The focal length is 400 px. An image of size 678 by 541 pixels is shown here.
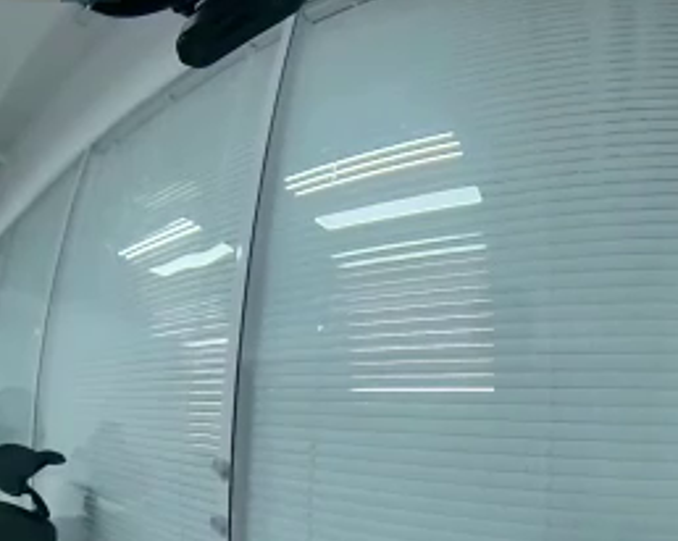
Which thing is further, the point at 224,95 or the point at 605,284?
the point at 224,95

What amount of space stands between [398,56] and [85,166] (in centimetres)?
154.3

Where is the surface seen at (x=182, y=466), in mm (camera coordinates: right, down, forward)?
(-363, 419, 791)

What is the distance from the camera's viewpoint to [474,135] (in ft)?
2.279

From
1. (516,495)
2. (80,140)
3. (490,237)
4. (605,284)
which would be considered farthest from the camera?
(80,140)

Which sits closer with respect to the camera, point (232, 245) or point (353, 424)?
point (353, 424)

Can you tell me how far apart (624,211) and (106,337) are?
1.325 meters

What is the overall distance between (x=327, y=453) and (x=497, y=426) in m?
0.289

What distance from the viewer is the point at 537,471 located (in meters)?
0.438

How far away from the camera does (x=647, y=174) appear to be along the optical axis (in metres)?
0.513

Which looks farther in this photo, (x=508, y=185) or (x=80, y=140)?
(x=80, y=140)

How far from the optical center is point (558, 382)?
472 millimetres

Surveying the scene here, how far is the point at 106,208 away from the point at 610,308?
1590mm

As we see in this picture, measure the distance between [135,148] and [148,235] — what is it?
0.499 meters

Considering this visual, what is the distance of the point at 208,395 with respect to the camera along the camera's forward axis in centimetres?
81.3

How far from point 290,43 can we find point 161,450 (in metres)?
1.129

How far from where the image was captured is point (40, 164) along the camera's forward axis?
2.325 m

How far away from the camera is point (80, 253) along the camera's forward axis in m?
1.473

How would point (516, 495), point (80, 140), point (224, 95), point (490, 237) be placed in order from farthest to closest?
point (80, 140) → point (224, 95) → point (490, 237) → point (516, 495)

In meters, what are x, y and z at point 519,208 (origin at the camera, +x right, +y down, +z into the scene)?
(0.274, -0.105, 0.599)

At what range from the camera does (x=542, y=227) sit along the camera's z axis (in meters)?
0.569

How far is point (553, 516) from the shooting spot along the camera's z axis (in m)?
0.403

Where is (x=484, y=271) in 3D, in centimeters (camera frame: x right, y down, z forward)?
(21.9, -0.4, 59.0)
